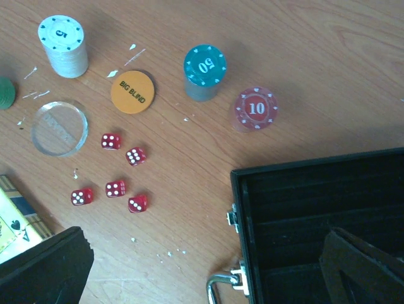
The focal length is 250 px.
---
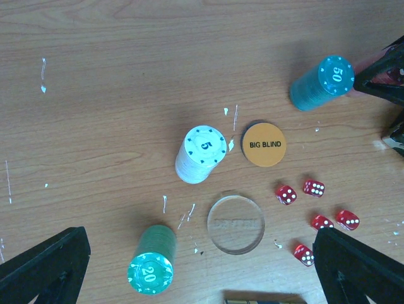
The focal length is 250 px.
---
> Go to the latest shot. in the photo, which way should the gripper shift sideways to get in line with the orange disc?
Right
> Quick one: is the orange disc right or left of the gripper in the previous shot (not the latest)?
Left
